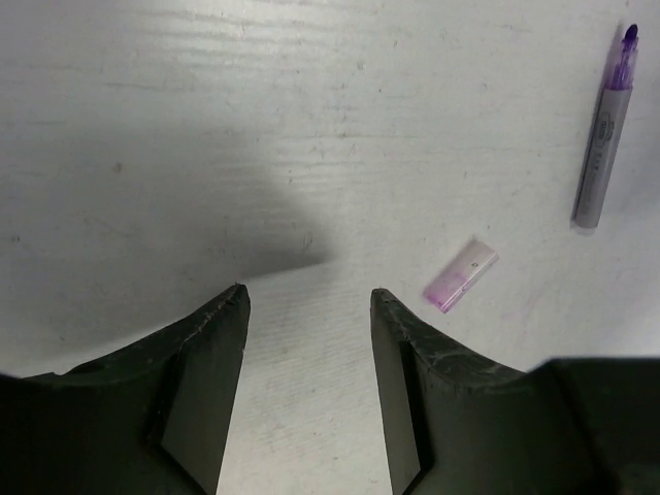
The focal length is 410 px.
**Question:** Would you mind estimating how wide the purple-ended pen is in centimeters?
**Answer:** Roughly 1.3 cm.

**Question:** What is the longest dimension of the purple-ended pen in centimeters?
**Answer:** Best guess, 9.8 cm.

